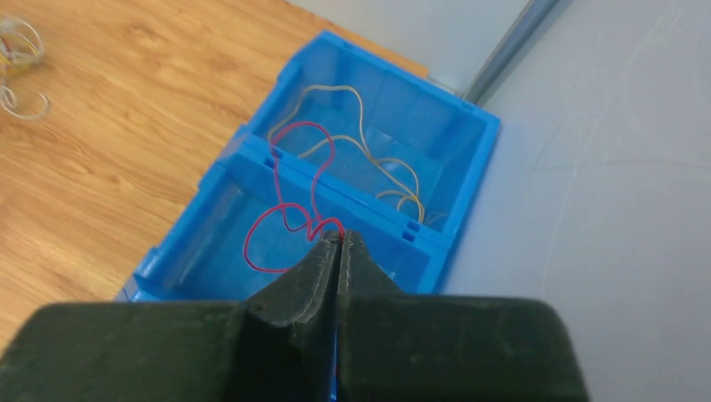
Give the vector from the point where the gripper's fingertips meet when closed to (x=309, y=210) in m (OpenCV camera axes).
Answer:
(-0.035, -0.006, 0.205)

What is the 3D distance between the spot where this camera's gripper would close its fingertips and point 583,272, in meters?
0.105

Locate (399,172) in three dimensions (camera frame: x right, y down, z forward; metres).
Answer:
(0.059, -0.033, 0.447)

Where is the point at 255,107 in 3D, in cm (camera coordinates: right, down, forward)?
(-12.2, -11.5, 45.3)

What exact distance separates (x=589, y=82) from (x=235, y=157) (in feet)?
0.913

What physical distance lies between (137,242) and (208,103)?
0.185 m

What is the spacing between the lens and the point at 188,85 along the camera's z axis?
0.450 m

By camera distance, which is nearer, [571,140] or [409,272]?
[571,140]

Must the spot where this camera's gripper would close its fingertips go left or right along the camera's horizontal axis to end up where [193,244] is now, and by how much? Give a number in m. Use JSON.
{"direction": "left", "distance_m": 0.155}

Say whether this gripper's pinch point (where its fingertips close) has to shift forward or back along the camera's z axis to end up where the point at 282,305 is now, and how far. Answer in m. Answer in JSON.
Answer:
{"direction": "back", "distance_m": 0.074}

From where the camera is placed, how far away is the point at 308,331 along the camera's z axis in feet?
0.223

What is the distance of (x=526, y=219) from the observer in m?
0.221

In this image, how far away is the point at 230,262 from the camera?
0.389 meters

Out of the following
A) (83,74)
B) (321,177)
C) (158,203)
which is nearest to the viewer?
(321,177)

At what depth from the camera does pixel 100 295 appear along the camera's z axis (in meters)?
0.360

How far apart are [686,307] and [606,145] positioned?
98 mm

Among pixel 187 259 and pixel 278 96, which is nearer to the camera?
pixel 187 259

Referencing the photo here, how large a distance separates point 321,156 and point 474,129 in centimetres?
17.9

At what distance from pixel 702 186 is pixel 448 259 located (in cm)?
21.3

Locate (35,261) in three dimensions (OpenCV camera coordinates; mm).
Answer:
(-321, 64, 361)

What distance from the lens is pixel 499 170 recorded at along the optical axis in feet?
1.006

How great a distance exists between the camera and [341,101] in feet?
1.438

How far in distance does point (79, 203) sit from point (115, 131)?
9.3cm

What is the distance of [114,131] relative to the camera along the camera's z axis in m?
0.417

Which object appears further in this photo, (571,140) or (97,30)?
(97,30)

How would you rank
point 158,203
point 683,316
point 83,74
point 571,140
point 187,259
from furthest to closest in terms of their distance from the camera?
point 83,74
point 158,203
point 187,259
point 571,140
point 683,316

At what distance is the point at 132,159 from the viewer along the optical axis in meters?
0.410
